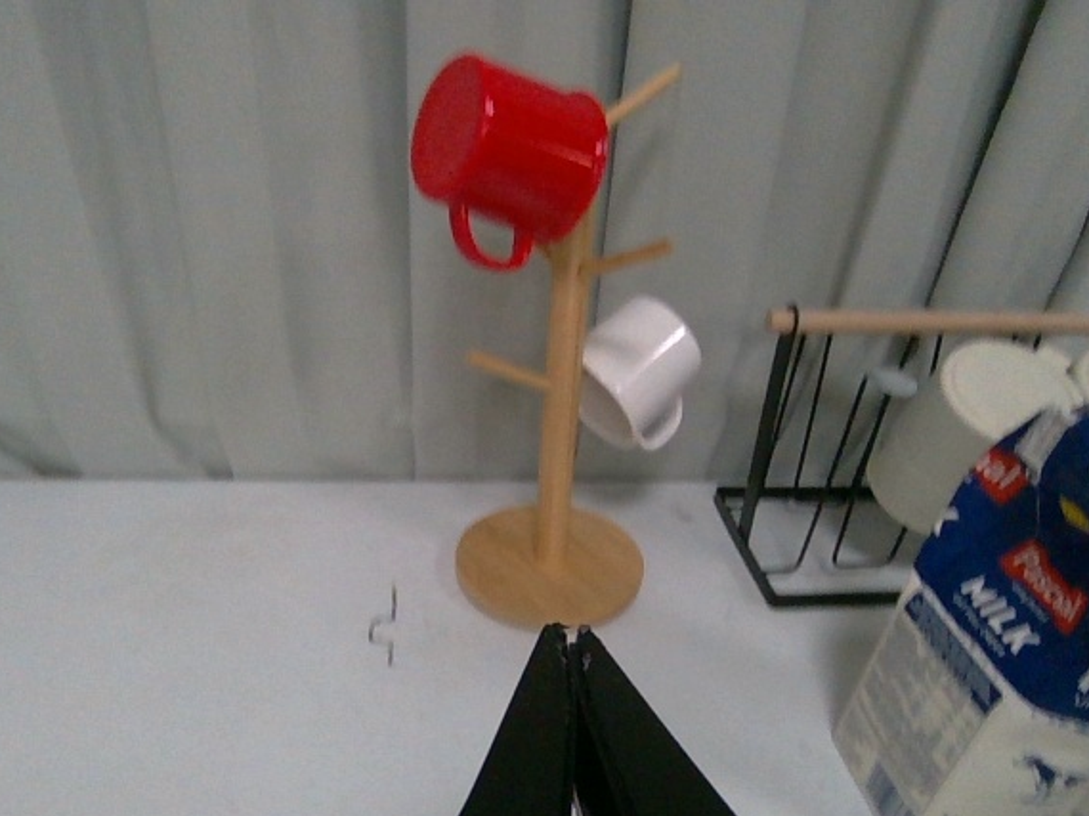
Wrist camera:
To head to the red mug, should the cup move down or up in the image? -> Up.
With the red mug as the destination, does the wooden mug tree travel closer to the camera or farther from the camera? -> Closer.
Considering the gripper fingers open to 70 mm, is the red mug too wide to fit between them? Reply YES or NO. -> YES.
How must the wooden mug tree at pixel column 549, row 562 translate in the camera frame (left/right, up/down, forward/back) to arrive where the cup at pixel column 642, row 354 is? (in mm) -> Right: 50 mm, up: 129 mm, back: 58 mm.
